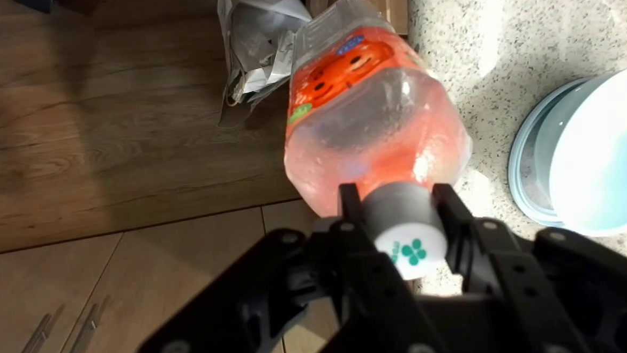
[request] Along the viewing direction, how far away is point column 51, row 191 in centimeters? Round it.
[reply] The scene depth at point column 51, row 191 is 119 cm.
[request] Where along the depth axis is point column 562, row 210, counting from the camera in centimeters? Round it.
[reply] Relative to the camera, point column 562, row 210 sits at a depth of 40 cm.
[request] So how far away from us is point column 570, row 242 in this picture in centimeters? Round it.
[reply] Point column 570, row 242 appears at a camera distance of 11 cm.
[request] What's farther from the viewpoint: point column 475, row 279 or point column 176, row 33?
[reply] Of the pair point column 475, row 279 and point column 176, row 33, the one farther out is point column 176, row 33.
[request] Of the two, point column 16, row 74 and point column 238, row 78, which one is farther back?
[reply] Seen from the camera, of point column 16, row 74 and point column 238, row 78 the further one is point column 16, row 74.
